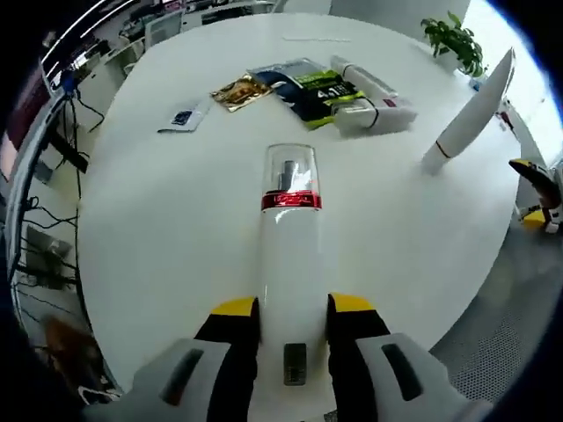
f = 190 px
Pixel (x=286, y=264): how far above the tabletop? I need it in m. roughly 0.043 m
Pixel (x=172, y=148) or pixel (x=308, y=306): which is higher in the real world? pixel (x=308, y=306)
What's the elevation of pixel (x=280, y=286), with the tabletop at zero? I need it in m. roughly 0.042 m
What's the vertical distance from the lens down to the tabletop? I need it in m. roughly 0.139 m
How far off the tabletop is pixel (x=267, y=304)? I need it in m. roughly 0.039 m
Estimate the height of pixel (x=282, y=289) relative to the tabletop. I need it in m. roughly 0.043 m
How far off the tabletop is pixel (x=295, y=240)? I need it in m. roughly 0.042 m
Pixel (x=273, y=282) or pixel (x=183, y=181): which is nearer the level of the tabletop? pixel (x=183, y=181)
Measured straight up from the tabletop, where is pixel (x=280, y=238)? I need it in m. roughly 0.041 m
